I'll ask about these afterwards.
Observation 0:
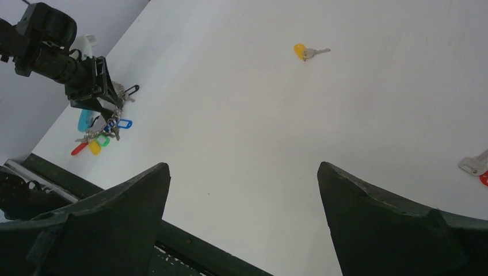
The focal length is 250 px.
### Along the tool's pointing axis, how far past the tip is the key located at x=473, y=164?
8.3 cm.

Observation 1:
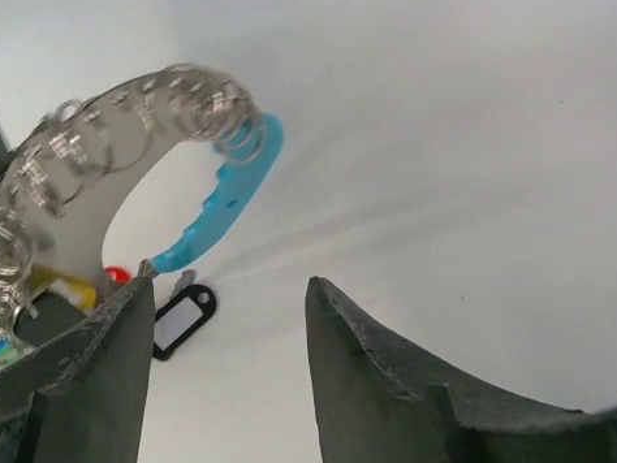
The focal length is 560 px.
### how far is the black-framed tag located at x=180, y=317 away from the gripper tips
16.3 cm.

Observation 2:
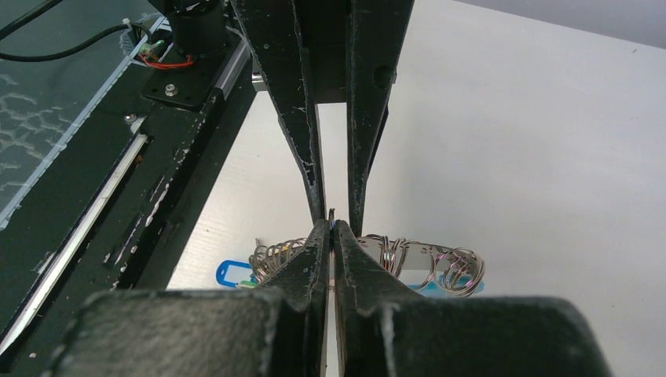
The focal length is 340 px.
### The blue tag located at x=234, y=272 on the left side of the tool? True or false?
True.

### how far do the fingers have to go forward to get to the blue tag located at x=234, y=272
5.2 cm.

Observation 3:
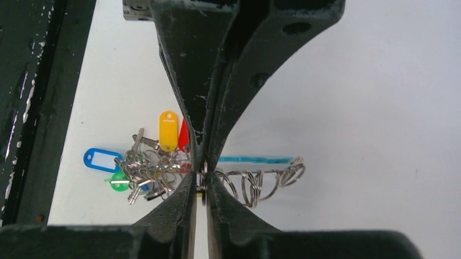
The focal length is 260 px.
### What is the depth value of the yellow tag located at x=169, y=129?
31.6 cm.

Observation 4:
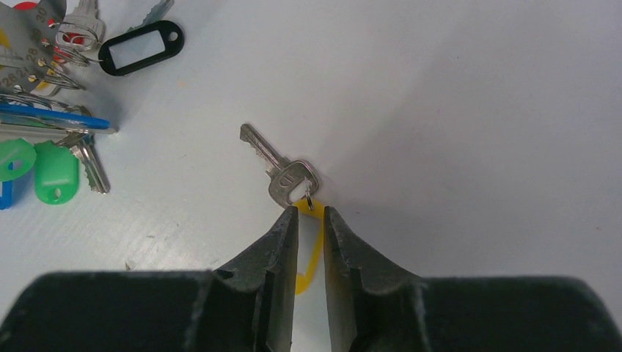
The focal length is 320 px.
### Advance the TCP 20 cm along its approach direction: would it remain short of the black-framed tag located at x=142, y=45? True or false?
False.

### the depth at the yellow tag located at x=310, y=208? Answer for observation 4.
15.8 cm.

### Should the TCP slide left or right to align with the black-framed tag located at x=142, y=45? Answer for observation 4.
Left.

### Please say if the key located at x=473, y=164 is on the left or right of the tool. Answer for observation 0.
Right.

